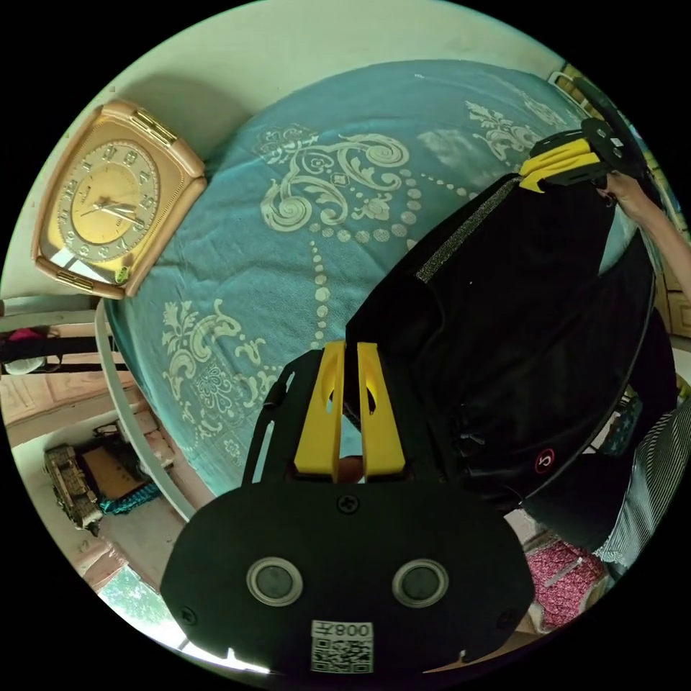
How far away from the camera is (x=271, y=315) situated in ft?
0.926

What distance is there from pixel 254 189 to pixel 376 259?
25.2 cm

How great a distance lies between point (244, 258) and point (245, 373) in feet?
0.613

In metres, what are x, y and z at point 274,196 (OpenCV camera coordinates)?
(-0.120, -0.251, 0.254)

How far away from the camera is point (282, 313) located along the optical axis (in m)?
0.279

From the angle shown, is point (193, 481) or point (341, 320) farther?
point (193, 481)

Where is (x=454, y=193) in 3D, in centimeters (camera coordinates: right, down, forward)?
(15.6, -23.4, 21.9)

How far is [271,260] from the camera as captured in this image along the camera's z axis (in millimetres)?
271

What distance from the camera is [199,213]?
0.274m

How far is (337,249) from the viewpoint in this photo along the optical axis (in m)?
0.256

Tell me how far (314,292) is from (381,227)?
0.131 meters

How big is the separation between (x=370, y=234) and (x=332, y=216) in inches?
2.42

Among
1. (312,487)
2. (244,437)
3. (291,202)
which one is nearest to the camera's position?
(312,487)

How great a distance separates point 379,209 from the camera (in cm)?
23.9

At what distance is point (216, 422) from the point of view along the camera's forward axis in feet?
1.070

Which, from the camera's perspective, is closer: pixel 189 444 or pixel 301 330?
pixel 301 330

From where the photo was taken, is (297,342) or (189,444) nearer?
(297,342)

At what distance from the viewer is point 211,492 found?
366 millimetres

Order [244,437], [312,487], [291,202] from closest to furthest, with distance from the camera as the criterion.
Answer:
[312,487] → [291,202] → [244,437]

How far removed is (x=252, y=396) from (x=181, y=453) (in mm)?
330

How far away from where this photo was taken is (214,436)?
0.332m

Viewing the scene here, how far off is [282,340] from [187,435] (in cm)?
34.7

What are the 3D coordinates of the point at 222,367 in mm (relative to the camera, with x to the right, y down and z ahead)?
(-218, 26, 308)
